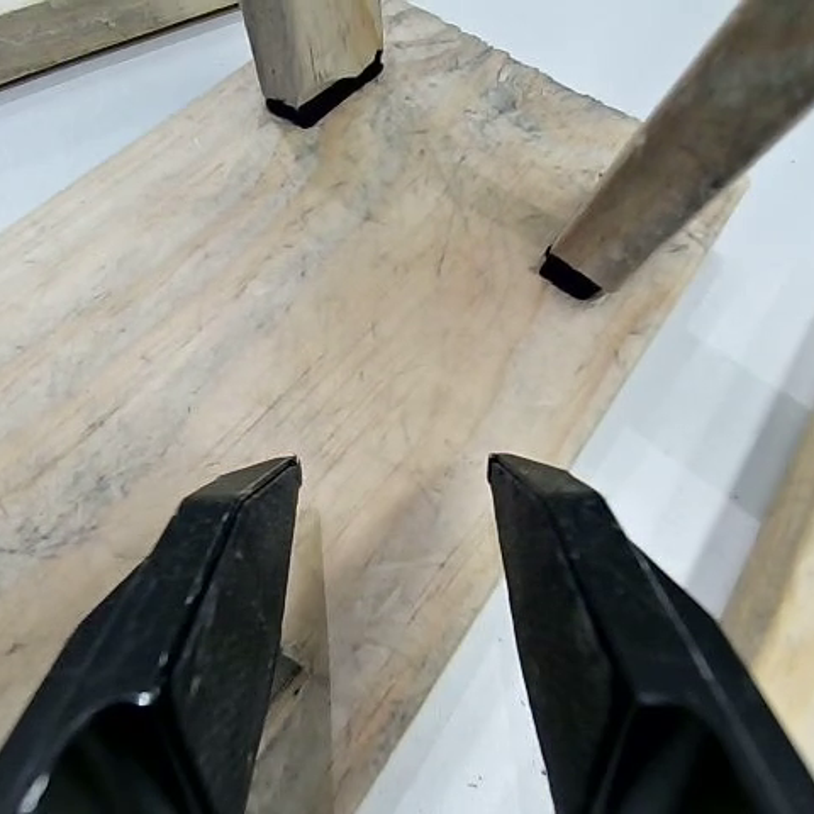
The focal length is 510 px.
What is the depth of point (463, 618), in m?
0.11
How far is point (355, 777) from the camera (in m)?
0.09
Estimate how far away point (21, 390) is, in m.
0.12
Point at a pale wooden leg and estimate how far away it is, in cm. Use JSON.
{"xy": [779, 51], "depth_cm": 8.4}
